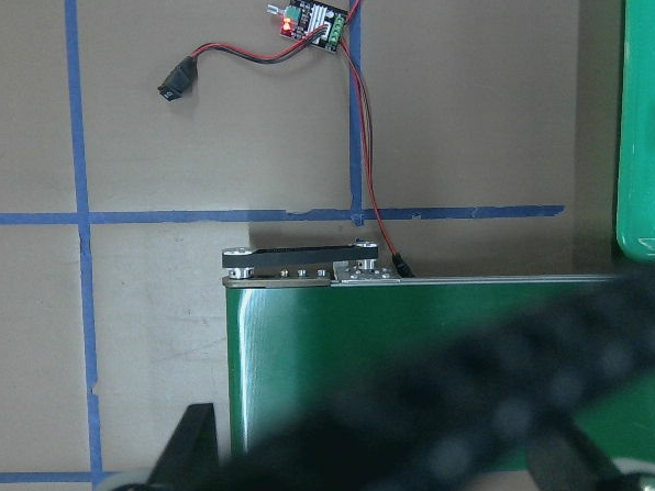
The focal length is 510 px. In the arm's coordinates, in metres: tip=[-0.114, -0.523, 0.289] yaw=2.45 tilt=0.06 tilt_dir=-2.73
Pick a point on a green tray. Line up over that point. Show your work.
Green tray: at (647, 147)
Going straight down, the gripper lands at: (337, 288)
Offset right in the picture ≈ 0.281 m
Offset up in the picture ≈ 0.108 m
Picture right, in the arm's axes = (cos(yaw), sin(yaw)) = (cos(2.45), sin(2.45)) = (-0.770, 0.638)
Picture up, in the arm's axes = (-sin(yaw), cos(yaw)) = (-0.638, -0.770)
Move = offset right · picture right + offset up · picture up = 0.281 · (-0.770, 0.638) + 0.108 · (-0.638, -0.770) = (-0.285, 0.096) m
New position = tip + move = (-0.114, -0.523) + (-0.285, 0.096) = (-0.399, -0.427) m
Distance to move = √((-0.285)² + 0.096²) = 0.301 m
Lined up before moving (within 0.02 m)? 0.301 ≥ 0.02, so no
